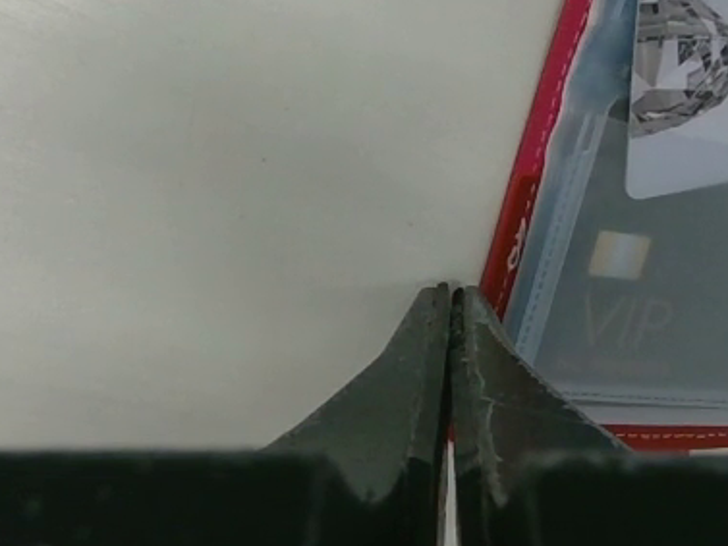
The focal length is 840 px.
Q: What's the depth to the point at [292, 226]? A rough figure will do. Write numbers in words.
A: fourteen centimetres
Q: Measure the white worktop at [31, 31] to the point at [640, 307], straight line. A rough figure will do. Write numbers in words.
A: eleven centimetres
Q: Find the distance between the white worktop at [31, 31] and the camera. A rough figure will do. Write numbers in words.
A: twelve centimetres
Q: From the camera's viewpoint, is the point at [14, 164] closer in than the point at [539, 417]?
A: nope
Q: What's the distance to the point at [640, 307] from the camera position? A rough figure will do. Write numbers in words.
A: fifteen centimetres
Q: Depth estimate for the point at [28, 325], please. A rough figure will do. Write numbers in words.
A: fourteen centimetres
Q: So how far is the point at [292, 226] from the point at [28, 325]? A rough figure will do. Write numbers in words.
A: four centimetres
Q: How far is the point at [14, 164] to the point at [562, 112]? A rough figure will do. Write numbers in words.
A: eight centimetres
